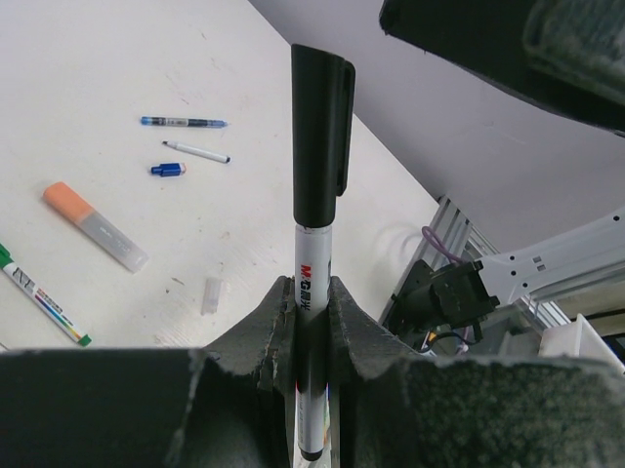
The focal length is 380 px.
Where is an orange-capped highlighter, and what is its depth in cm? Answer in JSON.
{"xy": [60, 195], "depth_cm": 38.1}
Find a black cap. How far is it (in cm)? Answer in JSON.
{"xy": [324, 77], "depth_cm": 8.0}
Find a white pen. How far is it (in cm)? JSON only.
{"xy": [181, 146], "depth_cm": 49.3}
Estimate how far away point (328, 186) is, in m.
0.092
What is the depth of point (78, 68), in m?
0.467
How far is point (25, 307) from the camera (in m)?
0.340
